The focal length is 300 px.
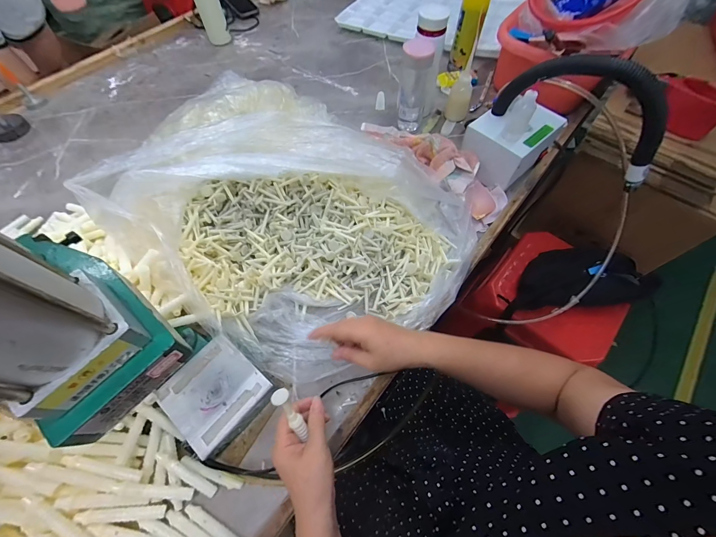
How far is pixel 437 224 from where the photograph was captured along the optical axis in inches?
23.41

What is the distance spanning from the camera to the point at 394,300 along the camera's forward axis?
52.6 centimetres

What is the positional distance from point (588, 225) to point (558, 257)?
0.653ft

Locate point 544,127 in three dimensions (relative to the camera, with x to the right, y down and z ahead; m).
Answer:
(0.370, -0.279, 0.599)

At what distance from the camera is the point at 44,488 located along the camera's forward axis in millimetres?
355

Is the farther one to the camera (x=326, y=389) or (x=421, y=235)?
(x=421, y=235)

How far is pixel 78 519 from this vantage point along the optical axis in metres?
0.353

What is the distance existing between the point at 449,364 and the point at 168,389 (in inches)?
15.46

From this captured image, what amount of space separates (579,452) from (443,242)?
401mm

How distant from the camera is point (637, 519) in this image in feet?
0.608

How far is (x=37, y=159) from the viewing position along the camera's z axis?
28.39 inches

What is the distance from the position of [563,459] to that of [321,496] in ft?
0.767

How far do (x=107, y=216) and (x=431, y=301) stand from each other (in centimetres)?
53.6

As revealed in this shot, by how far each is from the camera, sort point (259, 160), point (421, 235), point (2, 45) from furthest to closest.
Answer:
point (2, 45)
point (421, 235)
point (259, 160)

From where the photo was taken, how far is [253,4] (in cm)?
104.2

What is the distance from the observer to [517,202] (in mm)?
615

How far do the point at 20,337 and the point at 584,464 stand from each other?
35.6 centimetres

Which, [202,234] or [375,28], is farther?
[375,28]

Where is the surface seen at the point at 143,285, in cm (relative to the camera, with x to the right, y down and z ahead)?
(-34.9, 2.7, 49.2)

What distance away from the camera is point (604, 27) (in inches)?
23.81

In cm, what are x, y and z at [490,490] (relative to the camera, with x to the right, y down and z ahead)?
(10.7, 17.9, 24.4)

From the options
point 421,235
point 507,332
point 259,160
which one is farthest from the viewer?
point 507,332

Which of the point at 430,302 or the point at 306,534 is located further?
the point at 430,302
